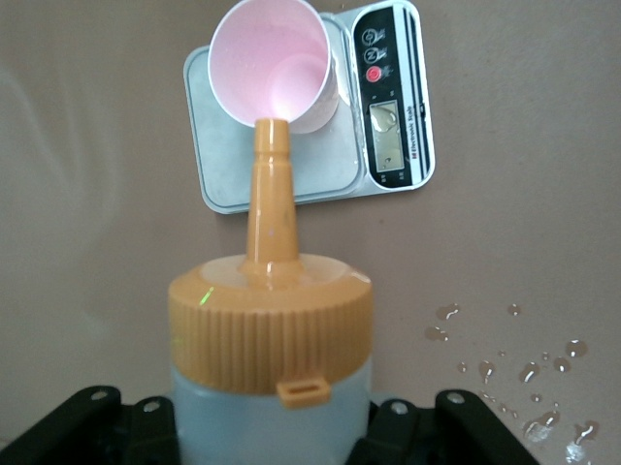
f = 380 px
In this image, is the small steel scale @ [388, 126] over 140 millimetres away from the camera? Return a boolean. true
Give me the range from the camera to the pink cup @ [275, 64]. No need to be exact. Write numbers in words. two hundred seventy-eight millimetres
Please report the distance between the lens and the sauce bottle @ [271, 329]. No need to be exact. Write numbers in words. eighty millimetres
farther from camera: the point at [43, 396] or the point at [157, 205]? the point at [43, 396]
